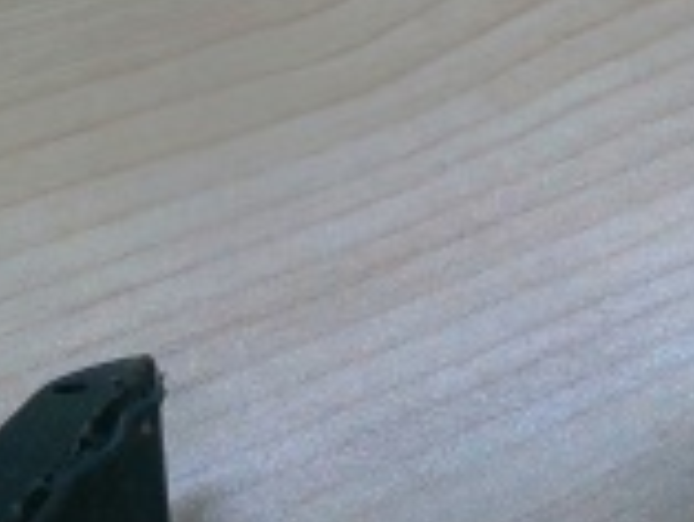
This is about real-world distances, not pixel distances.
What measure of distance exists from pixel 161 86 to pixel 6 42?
26 mm

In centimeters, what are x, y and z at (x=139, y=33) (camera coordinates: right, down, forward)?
(-3.1, -3.4, 15.0)

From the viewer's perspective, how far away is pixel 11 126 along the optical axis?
14.0 cm

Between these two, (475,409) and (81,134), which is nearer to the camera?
(475,409)

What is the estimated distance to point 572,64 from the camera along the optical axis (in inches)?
5.65

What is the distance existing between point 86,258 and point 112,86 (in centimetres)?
3.1

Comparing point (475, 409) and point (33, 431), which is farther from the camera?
point (475, 409)

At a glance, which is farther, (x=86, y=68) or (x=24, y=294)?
(x=86, y=68)

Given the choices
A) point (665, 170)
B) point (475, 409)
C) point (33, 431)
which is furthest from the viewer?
point (665, 170)

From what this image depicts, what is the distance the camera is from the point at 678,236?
125mm

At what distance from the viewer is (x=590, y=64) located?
14.3 centimetres

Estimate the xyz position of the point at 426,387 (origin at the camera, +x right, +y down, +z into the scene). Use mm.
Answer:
(10, 15, 113)

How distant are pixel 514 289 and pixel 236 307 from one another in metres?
0.04

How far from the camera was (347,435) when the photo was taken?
0.11m

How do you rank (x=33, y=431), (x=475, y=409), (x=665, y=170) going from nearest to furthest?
1. (x=33, y=431)
2. (x=475, y=409)
3. (x=665, y=170)

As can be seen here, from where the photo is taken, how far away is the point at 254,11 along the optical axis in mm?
152

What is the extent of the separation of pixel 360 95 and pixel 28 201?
0.158 ft

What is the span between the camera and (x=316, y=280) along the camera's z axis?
0.402ft

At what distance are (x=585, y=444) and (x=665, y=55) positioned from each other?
0.07 m

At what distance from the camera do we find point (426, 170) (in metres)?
0.13

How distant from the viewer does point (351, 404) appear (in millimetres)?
112

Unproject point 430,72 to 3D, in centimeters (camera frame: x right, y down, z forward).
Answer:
(1.2, -2.7, 14.3)

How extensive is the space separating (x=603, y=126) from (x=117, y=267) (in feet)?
0.23
